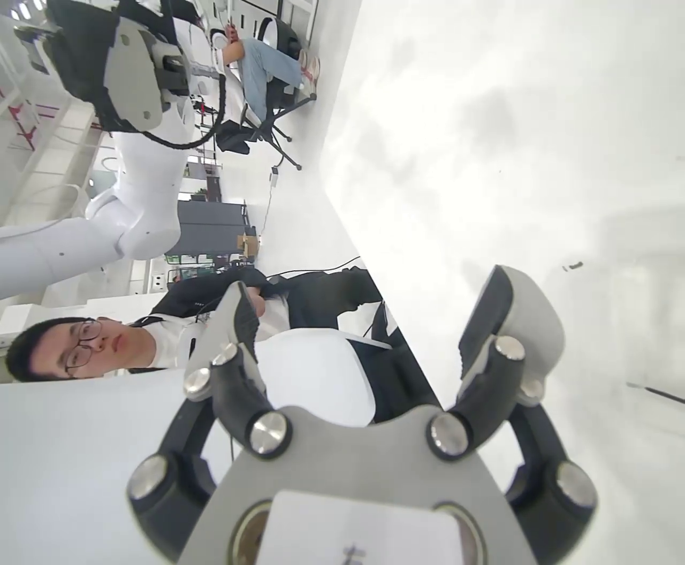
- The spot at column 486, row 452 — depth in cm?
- 24.1 cm
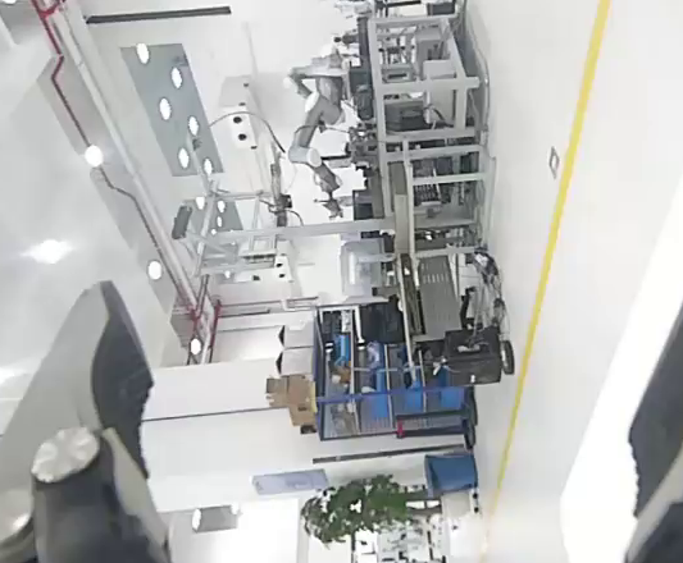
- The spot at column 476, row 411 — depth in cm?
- 571.1 cm
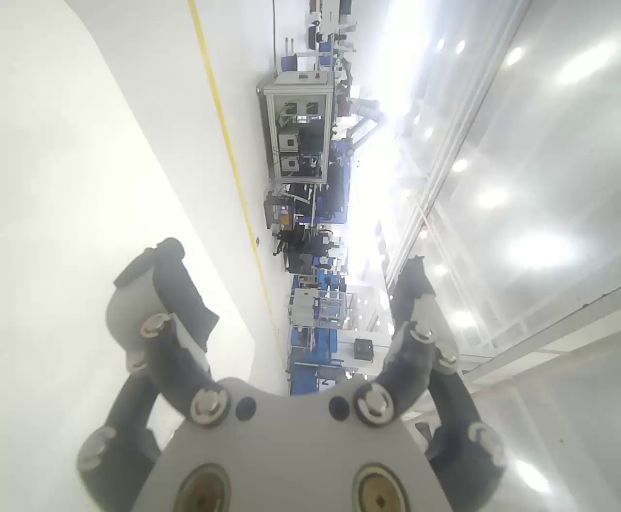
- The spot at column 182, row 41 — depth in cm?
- 136.6 cm
